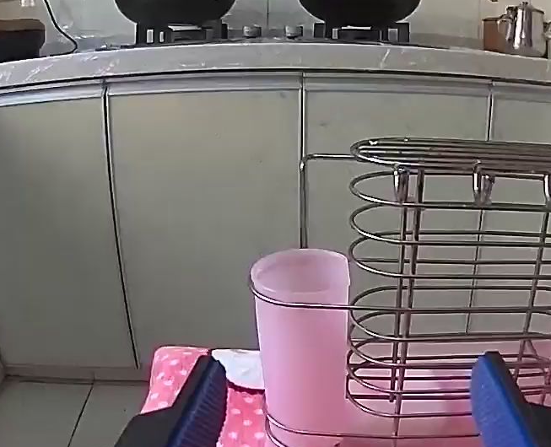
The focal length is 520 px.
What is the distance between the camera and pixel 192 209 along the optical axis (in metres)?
1.077

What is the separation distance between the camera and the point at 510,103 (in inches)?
40.01

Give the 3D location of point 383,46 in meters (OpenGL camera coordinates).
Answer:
(0.205, 0.350, -0.970)

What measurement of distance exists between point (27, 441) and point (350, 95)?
103.2 cm

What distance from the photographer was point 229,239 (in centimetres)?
109.9

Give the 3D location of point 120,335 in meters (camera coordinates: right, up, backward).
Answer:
(-0.370, -0.258, -1.172)

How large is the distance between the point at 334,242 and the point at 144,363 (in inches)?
21.31

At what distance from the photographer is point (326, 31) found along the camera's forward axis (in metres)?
1.259

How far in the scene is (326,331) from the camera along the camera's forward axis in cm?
31.7

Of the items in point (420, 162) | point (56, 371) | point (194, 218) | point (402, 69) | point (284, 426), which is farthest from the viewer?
point (56, 371)

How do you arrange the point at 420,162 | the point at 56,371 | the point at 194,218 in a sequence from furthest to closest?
the point at 56,371, the point at 194,218, the point at 420,162

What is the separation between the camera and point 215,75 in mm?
991

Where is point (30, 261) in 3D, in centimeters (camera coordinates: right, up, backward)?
(-56.8, -8.4, -110.7)

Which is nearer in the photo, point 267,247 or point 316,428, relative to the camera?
point 316,428

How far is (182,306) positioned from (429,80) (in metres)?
0.721

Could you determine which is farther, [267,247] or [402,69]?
[267,247]

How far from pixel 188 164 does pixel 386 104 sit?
41.8 cm

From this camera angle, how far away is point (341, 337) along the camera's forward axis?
12.74 inches

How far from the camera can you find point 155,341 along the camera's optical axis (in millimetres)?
1180

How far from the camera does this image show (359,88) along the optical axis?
1006 millimetres

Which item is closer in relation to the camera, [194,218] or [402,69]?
[402,69]

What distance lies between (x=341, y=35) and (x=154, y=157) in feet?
1.901

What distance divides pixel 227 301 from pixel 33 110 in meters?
0.596
